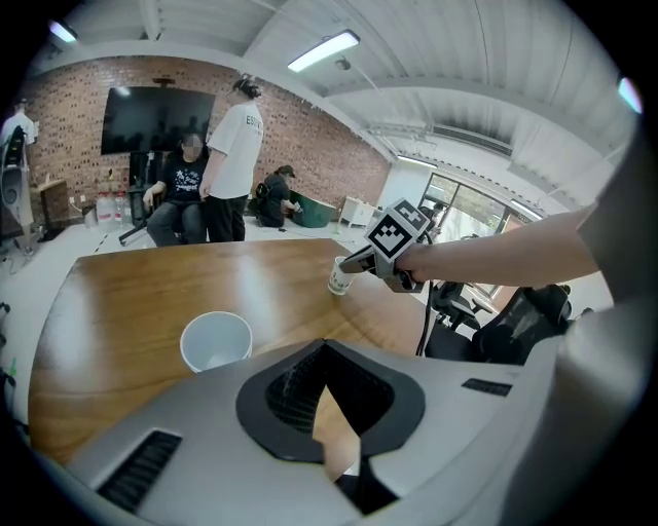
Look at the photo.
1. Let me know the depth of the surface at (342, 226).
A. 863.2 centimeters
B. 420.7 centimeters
B
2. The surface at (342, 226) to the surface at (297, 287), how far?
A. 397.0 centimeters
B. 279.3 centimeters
A
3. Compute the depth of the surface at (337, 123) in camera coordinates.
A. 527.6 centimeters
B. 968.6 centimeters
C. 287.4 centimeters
C
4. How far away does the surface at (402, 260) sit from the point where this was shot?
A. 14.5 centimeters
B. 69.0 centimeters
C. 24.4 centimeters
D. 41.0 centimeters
C
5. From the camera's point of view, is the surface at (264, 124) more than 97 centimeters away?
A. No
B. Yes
B
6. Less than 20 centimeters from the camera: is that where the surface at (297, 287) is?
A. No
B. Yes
A
